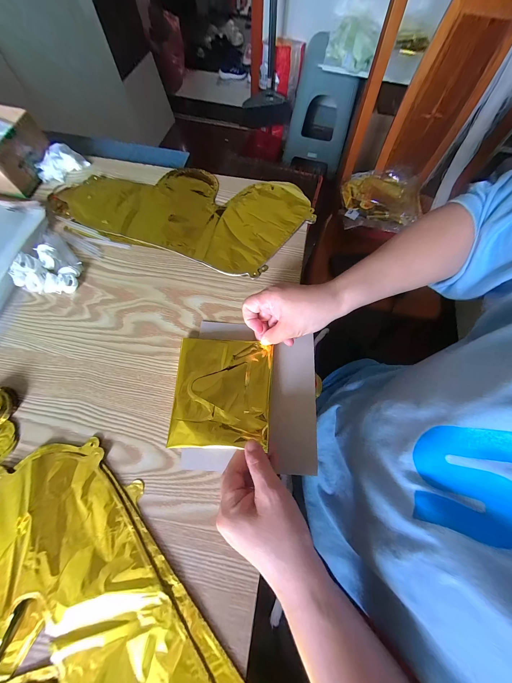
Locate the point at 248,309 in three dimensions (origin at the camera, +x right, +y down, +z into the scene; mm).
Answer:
(-10, -40, 286)

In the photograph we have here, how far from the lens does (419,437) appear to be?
0.196m

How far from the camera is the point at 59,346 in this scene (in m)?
0.328

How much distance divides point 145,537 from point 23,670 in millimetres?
144

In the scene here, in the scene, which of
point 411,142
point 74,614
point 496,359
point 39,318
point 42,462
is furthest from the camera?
point 411,142

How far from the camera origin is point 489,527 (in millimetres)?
146

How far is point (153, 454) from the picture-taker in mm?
280

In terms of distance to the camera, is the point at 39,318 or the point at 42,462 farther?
the point at 39,318

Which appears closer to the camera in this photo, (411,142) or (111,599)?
(111,599)

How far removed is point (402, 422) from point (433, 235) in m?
0.211

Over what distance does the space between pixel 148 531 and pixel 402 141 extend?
3.744ft

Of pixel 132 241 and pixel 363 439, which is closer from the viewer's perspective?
pixel 363 439

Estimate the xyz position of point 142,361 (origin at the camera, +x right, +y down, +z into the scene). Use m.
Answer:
(-0.160, 0.028, 0.322)

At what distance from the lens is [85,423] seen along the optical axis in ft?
0.962

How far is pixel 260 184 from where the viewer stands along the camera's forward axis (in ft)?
1.430

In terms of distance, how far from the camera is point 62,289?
0.355 metres

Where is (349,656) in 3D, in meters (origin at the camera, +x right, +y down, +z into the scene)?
(0.066, 0.223, 0.163)

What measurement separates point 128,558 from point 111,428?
136 mm

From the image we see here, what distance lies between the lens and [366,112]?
2.599ft

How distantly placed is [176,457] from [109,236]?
372 millimetres

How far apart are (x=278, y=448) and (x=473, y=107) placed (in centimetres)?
108.2

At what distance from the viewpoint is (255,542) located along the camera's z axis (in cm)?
18.6

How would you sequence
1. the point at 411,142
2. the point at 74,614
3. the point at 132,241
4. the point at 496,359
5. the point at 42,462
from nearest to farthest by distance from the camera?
the point at 496,359, the point at 74,614, the point at 42,462, the point at 132,241, the point at 411,142
